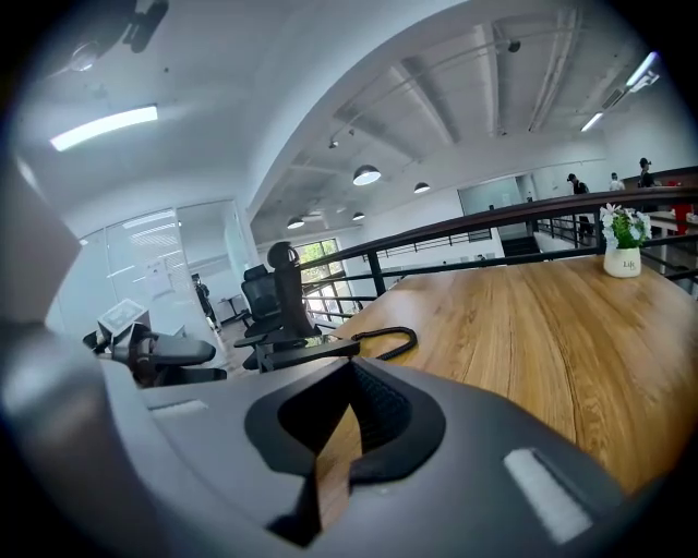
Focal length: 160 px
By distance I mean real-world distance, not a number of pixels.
Between pixel x=273, y=158 and pixel x=466, y=376, how far is it?
=> 7.3 feet.
What's the range from the camera to pixel x=273, y=158?
=> 4.9 feet.
Depth ordering question: pixel x=476, y=195 in front of pixel x=491, y=270 relative to the camera?
=> No.
Looking at this photo, is pixel x=285, y=246 or pixel x=466, y=376 farther from where the picture was taken?
=> Pixel x=285, y=246.
How far away does pixel x=466, y=204 sit from the point where this was shot?
=> 16.4 feet.
Quick one: depth of pixel x=449, y=210?
=> 16.6 feet.
